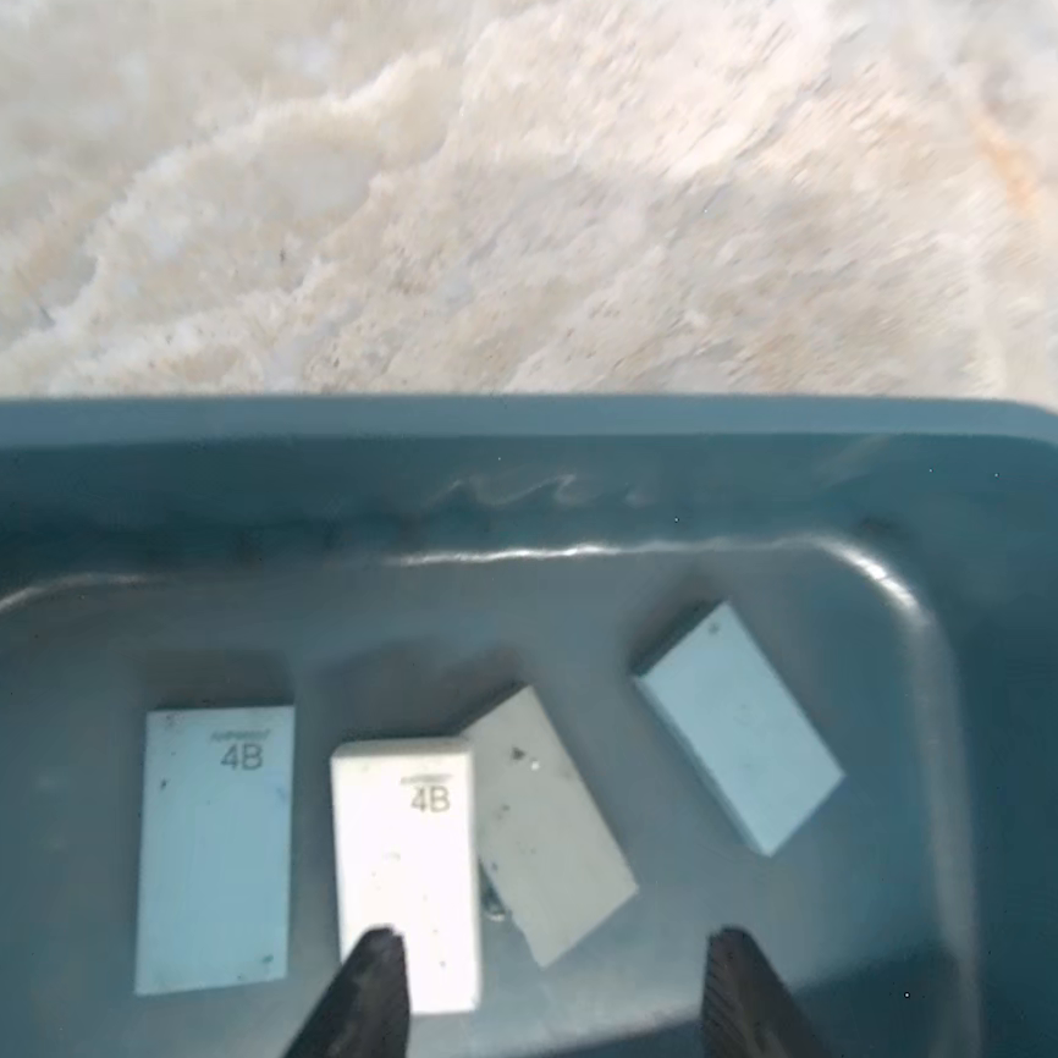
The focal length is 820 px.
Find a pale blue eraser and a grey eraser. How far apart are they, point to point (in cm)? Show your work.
Pale blue eraser: at (218, 853), depth ≈ 14.2 cm
Grey eraser: at (547, 828), depth ≈ 15.9 cm
Gap in the image plane ≈ 5.7 cm
Depth gap = 15.9 − 14.2 = 1.7 cm
Total distance = √(gap in the image plane² + depth gap²) = √(5.7² + 1.7²) = 5.9 cm
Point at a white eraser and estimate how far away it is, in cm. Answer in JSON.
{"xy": [407, 865], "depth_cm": 14.5}
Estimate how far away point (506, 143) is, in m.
0.182
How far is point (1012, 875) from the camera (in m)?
0.181
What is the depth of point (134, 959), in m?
0.146
